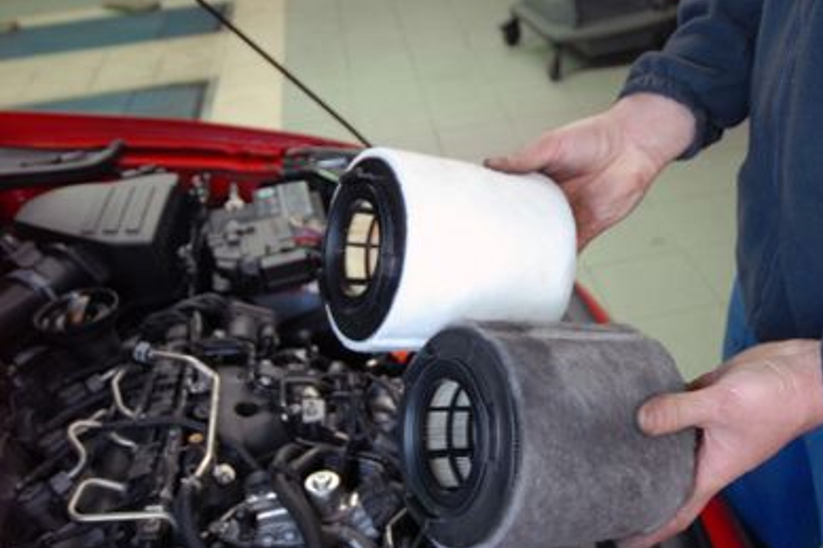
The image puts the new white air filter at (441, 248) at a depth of 803mm.
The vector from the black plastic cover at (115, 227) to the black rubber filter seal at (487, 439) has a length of 575mm.
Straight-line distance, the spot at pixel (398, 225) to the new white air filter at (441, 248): 31mm.
